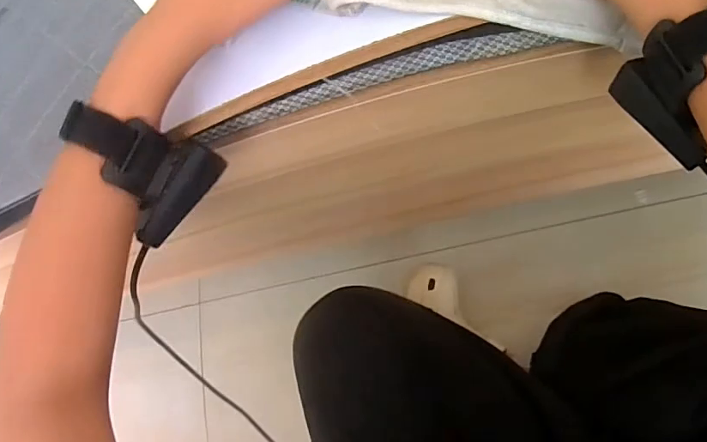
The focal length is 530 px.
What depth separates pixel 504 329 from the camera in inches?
26.89

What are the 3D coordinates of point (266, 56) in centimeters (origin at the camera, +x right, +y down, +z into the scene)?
(-5.4, -10.0, 30.8)

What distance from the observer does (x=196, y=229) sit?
0.529 m

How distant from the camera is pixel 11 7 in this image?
622 millimetres

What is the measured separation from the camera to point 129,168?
0.260m

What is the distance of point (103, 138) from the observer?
249mm

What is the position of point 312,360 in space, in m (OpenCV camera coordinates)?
(-0.039, 0.126, 0.471)

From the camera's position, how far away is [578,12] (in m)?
0.266

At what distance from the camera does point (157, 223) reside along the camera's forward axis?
0.305 m

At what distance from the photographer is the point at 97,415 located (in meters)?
0.250

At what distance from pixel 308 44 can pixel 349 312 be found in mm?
254

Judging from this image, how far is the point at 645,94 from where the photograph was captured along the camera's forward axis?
0.253 m

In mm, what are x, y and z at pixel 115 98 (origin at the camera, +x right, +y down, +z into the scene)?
(-127, -66, 256)
